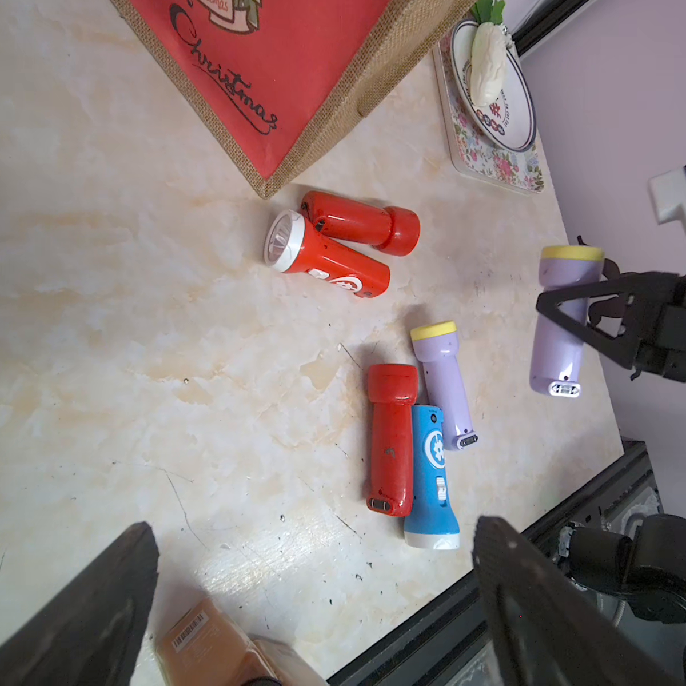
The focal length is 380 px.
### Left or right: where is the lilac flashlight located at x=435, y=341 relative to the jaws? Return JSON.
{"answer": "right"}

### How much lateral travel brings the tool tip in line with the red flashlight located at x=394, y=379, in inches? No need to be exact. Return JSON. Use signs: + is left.
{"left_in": -3}

### How far must you still advance to be level with the red flashlight located at x=394, y=379, in inches? No need to be exact. Return JSON.
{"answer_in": 9}

